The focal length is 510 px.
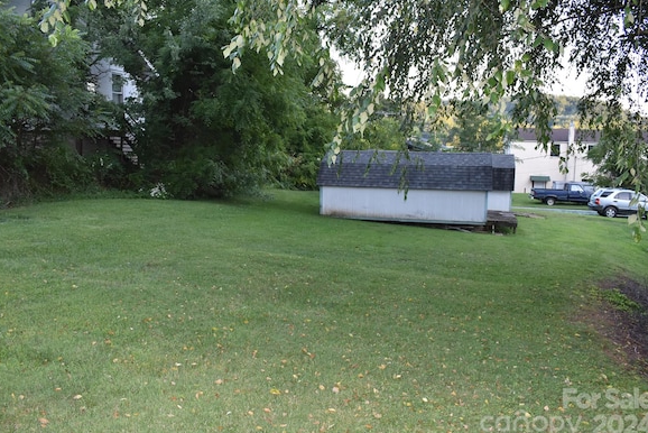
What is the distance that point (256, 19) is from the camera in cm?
450

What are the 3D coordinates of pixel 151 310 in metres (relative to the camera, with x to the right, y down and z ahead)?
(-1.99, 1.08, 5.89)

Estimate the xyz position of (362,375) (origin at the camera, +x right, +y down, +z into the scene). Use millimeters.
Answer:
(348, 1429, 4610)

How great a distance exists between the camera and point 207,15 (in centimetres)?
1585

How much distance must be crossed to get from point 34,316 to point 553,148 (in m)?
5.27

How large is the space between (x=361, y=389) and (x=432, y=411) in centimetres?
61

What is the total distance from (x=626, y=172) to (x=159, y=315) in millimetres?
4710

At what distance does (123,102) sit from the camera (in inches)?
753

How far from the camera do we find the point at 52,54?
12.6m

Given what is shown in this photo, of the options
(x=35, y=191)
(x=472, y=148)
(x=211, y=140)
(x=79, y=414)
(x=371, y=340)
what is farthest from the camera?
(x=472, y=148)

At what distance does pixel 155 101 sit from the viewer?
17.1m

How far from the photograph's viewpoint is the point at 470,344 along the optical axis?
18.3 ft

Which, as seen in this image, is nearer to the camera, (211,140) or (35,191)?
(35,191)

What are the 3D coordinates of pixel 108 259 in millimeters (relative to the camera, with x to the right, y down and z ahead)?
(-3450, 690, 8136)

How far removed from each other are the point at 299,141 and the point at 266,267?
2000 cm

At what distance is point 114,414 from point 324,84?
10.9 feet

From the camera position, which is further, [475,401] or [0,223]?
[0,223]

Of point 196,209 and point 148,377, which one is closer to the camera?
point 148,377

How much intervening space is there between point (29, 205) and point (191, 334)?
34.9ft

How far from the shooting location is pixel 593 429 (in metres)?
3.94

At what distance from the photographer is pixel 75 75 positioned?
45.1 feet

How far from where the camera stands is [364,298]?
23.6ft

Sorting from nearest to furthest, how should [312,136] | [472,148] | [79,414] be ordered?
1. [79,414]
2. [312,136]
3. [472,148]
